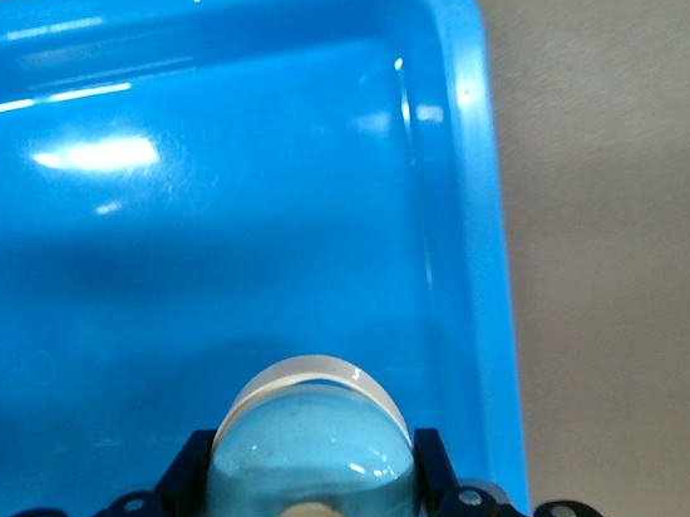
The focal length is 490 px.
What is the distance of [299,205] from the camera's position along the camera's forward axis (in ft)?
0.64

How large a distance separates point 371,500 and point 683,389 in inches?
6.65

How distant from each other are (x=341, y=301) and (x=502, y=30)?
0.12m

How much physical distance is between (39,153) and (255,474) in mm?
157

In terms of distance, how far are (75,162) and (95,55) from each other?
44mm

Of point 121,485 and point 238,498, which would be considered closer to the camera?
point 238,498

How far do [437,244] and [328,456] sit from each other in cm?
9.7

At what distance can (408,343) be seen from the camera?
0.665ft

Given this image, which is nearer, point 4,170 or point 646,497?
point 4,170

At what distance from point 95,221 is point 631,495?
0.869 ft

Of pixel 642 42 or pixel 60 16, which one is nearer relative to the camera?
pixel 60 16

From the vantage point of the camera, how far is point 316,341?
20.4cm

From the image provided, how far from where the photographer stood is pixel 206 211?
7.71 inches

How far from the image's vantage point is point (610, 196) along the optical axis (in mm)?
195

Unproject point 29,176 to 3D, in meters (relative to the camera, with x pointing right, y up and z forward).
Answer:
(-0.127, 0.033, 0.195)

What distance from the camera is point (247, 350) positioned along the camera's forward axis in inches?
8.09

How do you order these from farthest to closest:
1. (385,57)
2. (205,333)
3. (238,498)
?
(205,333) > (385,57) > (238,498)

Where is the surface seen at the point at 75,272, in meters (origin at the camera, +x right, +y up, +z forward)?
(-0.112, -0.006, 0.201)

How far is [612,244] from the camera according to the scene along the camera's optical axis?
0.650 ft

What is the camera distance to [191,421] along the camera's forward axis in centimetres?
21.2

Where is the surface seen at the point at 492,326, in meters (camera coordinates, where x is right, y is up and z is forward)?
(0.053, -0.024, 0.172)

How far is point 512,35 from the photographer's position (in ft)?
0.61

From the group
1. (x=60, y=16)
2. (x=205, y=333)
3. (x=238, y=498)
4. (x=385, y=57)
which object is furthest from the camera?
(x=205, y=333)
